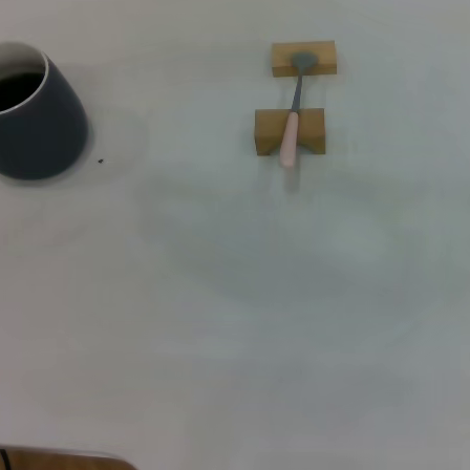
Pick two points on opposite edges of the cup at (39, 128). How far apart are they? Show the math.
True size ≈ 10.5 cm
Opposite edges: (39, 50), (39, 178)
Apparent size = 178 - 50 = 128 px
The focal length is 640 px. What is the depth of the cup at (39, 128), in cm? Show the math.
Depth = focal length × true size / apparent size = 640 × 10.5 / 128 = 52.5 cm
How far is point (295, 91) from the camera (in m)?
0.59
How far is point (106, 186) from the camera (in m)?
0.54
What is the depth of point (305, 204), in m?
0.53
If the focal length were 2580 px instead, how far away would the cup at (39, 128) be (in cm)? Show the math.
Depth = focal length × true size / apparent size = 2580 × 10.5 / 128 = 211.6 cm
